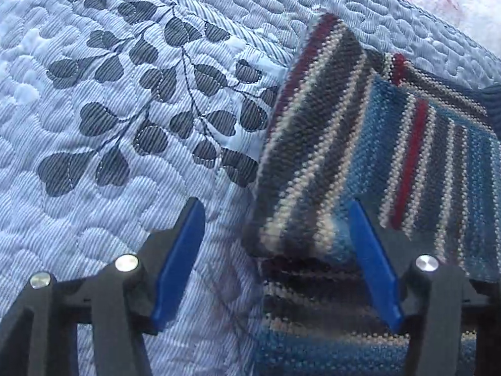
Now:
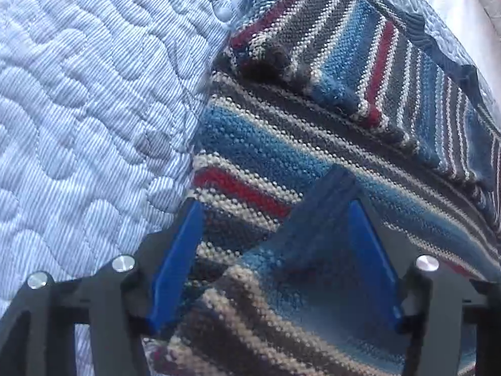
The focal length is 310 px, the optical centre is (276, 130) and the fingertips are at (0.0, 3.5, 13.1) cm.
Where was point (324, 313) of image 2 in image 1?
out of view
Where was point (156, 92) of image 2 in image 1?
[199, 332]
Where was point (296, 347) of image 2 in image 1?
out of view
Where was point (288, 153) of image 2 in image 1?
[362, 354]
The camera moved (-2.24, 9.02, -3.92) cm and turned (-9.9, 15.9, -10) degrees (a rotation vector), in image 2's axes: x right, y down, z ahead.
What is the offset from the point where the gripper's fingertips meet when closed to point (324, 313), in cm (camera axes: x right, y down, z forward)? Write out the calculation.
In image 1: out of view, so can't triangulate
Depth: about 16.7 cm
Right of the camera: about 3.0 cm
Down from the camera: about 11.4 cm
From the fingertips = (right, down, depth) - fingertips = (3.0, 11.4, 16.7) - (0.0, 3.5, 13.1) = (3.0, 7.9, 3.6) cm
Would closing now pinch that exact spot? no
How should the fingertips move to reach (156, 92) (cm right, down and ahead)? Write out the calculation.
In image 1: (199, 332)
Lens distortion: too large to triangulate
Depth: about 16.5 cm
Right of the camera: about -6.8 cm
Down from the camera: about -2.1 cm
From the fingertips = (right, down, depth) - fingertips = (-6.8, -2.1, 16.5) - (0.0, 3.5, 13.1) = (-6.8, -5.6, 3.4) cm
Would closing now pinch that exact spot? no
